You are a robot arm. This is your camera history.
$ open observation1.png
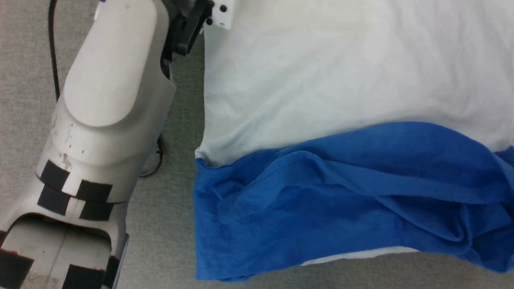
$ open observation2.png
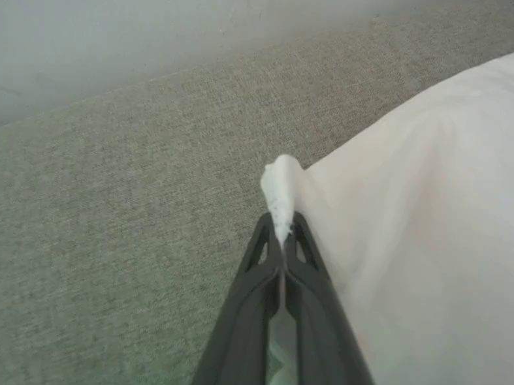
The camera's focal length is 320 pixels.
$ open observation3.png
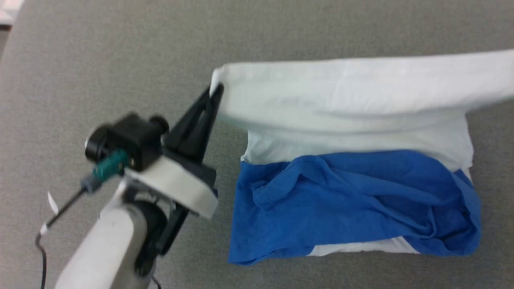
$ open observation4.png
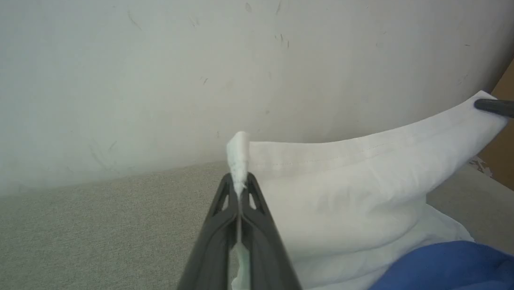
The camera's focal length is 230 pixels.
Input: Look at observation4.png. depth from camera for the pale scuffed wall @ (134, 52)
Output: 0.411 m
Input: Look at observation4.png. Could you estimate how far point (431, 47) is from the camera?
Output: 0.693 m
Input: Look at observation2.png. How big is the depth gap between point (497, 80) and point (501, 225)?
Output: 0.032 m
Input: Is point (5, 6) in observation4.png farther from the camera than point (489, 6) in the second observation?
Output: yes
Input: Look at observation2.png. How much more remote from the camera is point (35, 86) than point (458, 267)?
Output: 0.184 m
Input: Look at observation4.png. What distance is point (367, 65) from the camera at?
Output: 0.632 m
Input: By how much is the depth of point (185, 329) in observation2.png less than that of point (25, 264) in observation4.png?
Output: 0.127 m
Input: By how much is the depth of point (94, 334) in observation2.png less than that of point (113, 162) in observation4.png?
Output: 0.398 m
